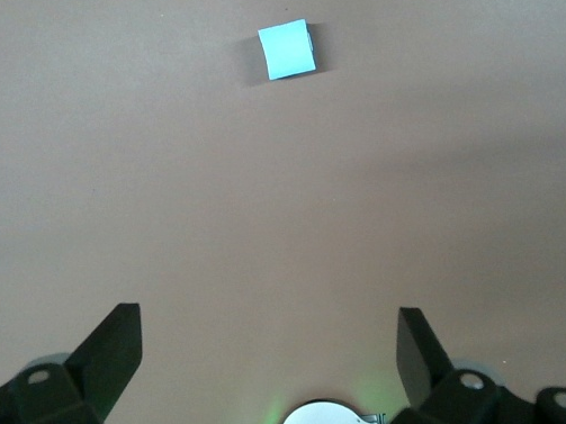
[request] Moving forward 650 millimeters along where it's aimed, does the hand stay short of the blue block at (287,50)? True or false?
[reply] False.
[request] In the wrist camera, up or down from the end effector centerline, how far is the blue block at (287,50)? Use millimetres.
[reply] 173 up
